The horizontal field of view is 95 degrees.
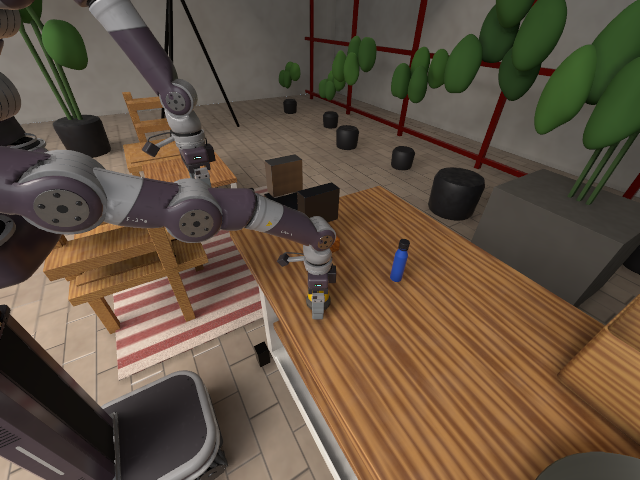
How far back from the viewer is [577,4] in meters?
3.100

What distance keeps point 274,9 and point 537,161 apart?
17.694 feet

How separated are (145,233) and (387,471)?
138.3 centimetres

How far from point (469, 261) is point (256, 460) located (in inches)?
46.27

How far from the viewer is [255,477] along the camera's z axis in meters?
1.186

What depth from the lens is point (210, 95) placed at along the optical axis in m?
5.886

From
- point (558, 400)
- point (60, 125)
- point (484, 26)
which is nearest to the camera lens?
point (558, 400)

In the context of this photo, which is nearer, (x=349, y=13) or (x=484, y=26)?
(x=484, y=26)

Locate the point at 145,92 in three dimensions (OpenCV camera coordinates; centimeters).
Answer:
(-317.2, -268.1, 532.1)

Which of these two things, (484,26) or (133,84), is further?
(133,84)

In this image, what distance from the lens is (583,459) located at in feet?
1.544

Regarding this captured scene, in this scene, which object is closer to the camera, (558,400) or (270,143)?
(558,400)

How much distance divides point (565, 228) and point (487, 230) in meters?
0.458

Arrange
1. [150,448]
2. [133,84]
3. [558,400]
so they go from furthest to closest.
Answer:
[133,84], [150,448], [558,400]

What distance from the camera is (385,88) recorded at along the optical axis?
572.4 cm

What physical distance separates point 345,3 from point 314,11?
64.6 cm

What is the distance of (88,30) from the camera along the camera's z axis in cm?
454.6

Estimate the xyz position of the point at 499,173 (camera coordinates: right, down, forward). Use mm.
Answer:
(2186, -810, 3565)

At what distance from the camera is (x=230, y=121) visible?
198.79 inches

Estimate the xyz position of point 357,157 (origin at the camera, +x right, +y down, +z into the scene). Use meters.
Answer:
(0.497, -1.094, 3.880)

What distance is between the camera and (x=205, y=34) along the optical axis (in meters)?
5.323

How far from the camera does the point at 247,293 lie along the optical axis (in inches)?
76.48

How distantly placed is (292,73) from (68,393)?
5328 mm
